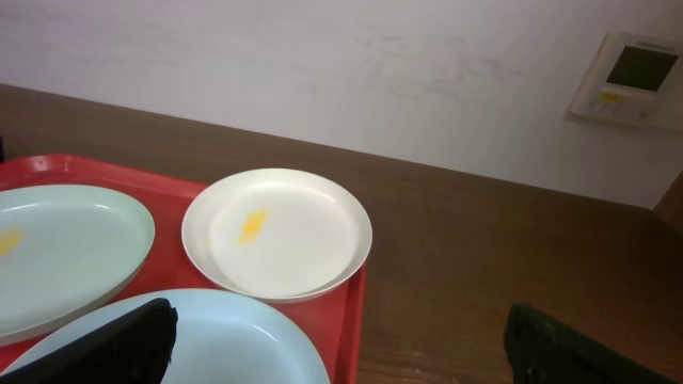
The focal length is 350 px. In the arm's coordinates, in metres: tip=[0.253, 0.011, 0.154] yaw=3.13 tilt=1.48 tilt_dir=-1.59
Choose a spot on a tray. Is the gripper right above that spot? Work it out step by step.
Tray: at (328, 316)
Spot straight below the gripper: below the picture
Error right in the picture ≈ 0.016 m
Error up in the picture ≈ 0.138 m
Picture right, in the arm's axes = (cos(yaw), sin(yaw)) = (cos(3.13), sin(3.13)) = (-1.000, 0.012)
Picture up, in the arm's axes = (-sin(yaw), cos(yaw)) = (-0.012, -1.000)
Move = error right × picture right + error up × picture up = 0.016 × (-1.000, 0.012) + 0.138 × (-0.012, -1.000) = (-0.018, -0.138) m
Goal = tip + move = (0.253, 0.011) + (-0.018, -0.138) = (0.235, -0.127) m
Distance to move = √((-0.018)² + (-0.138)²) = 0.139 m
Lined up (within 0.02 m)? 0.139 ≥ 0.02, so no
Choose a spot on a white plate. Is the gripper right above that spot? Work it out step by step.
White plate: at (279, 229)
Spot straight below the gripper: below the picture
Error right in the picture ≈ -0.042 m
Error up in the picture ≈ 0.235 m
Picture right, in the arm's axes = (cos(yaw), sin(yaw)) = (cos(3.13), sin(3.13)) = (-1.000, 0.012)
Picture up, in the arm's axes = (-sin(yaw), cos(yaw)) = (-0.012, -1.000)
Move = error right × picture right + error up × picture up = -0.042 × (-1.000, 0.012) + 0.235 × (-0.012, -1.000) = (0.039, -0.236) m
Goal = tip + move = (0.253, 0.011) + (0.039, -0.236) = (0.292, -0.225) m
Distance to move = √(0.039² + (-0.236)²) = 0.239 m
Lined up (within 0.02 m)? 0.239 ≥ 0.02, so no
